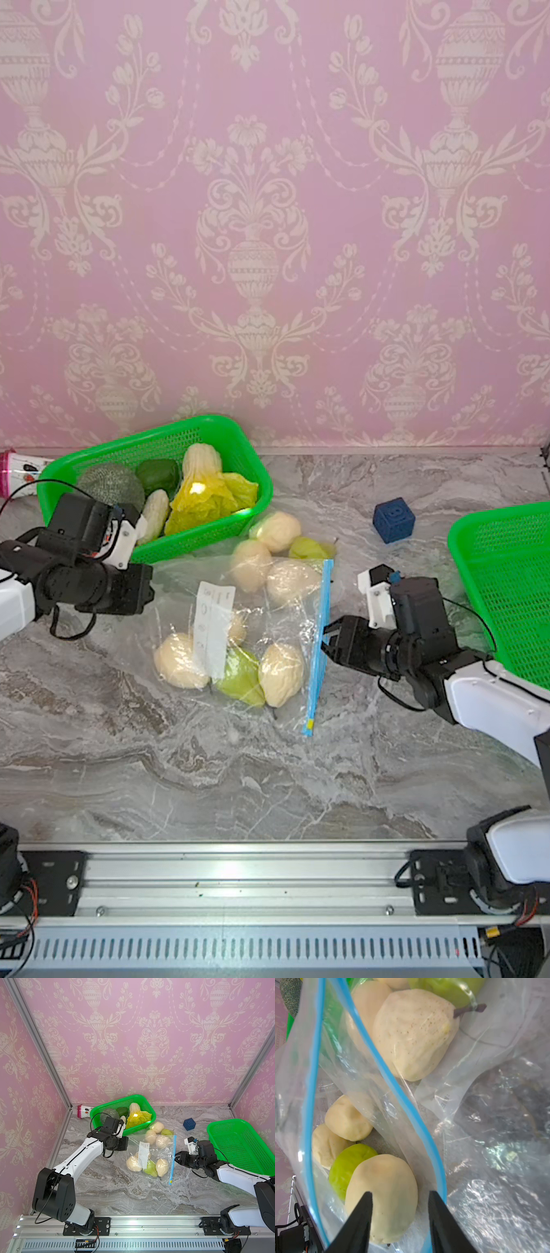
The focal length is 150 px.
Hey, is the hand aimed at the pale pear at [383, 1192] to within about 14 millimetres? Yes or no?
No.
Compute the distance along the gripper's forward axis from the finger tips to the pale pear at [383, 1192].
29 millimetres.
